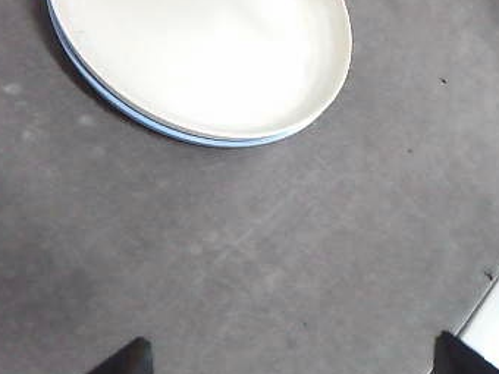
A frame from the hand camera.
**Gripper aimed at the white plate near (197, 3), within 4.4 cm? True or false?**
false

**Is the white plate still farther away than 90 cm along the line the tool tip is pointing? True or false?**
false

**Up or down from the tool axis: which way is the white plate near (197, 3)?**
up

